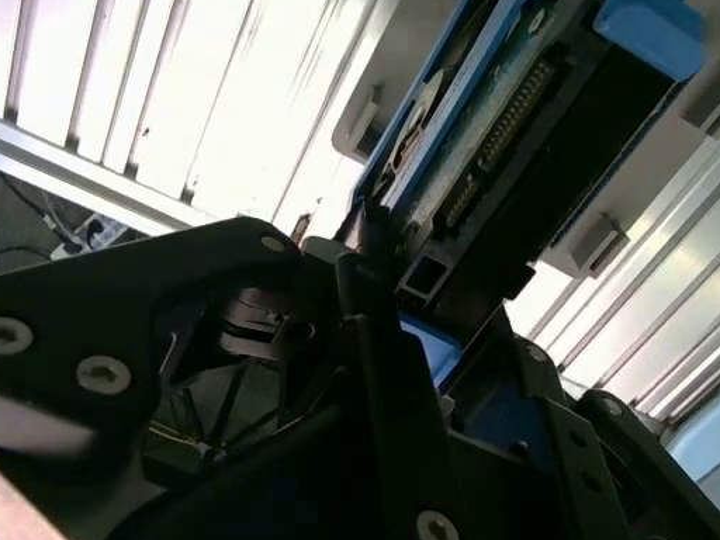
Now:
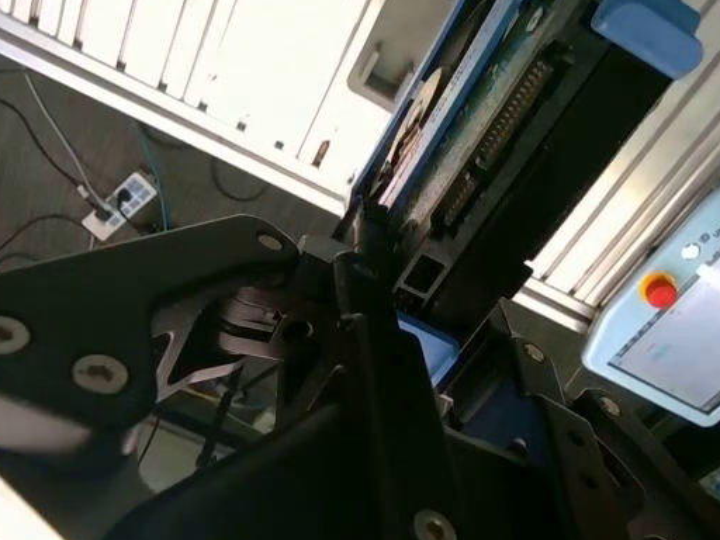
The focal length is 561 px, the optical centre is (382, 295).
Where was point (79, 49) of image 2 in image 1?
out of view
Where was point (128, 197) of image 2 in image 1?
[100, 229]
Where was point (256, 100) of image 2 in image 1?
[205, 165]
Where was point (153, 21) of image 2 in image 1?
[52, 57]
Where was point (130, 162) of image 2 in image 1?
hidden
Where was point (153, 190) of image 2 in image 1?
hidden
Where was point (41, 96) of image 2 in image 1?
hidden
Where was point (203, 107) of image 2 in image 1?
[132, 174]
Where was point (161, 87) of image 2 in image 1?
[71, 148]
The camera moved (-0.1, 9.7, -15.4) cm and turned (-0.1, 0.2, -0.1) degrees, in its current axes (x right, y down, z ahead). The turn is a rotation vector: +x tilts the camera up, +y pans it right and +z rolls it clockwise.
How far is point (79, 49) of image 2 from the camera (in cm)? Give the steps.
Same point in image 1: out of view, so can't triangulate
Depth by eye ≈ 50.8 cm
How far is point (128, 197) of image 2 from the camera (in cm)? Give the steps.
Same point in image 1: (100, 229)
Lens distortion: small
Corrected for the turn = (100, 229) rotated by (0.1, -0.2, 0.1) degrees = (98, 227)
Parallax in x = 98 − 128 = -30 px
Pixels from centre = 98 − 382 = -284 px
Depth = (focal length × move right − pixels from centre × move ahead) / parallax = (561 × (-0.1) − (-284) × (-15.4)) / (-30) = (-56.1 − 4373.6) / (-30) = -4429.7 / (-30) = 147.7 cm
